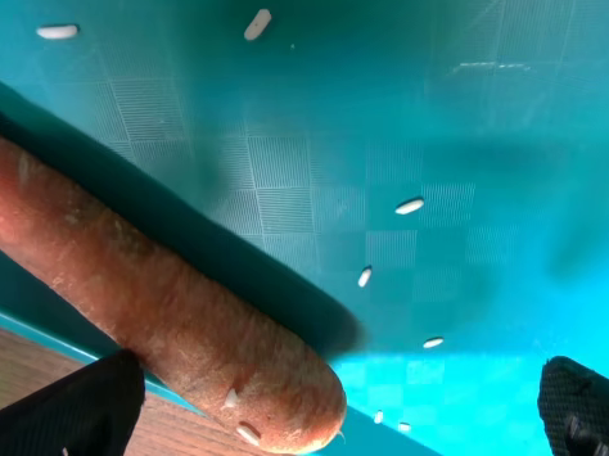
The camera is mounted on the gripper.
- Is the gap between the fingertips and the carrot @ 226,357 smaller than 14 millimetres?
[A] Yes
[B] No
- B
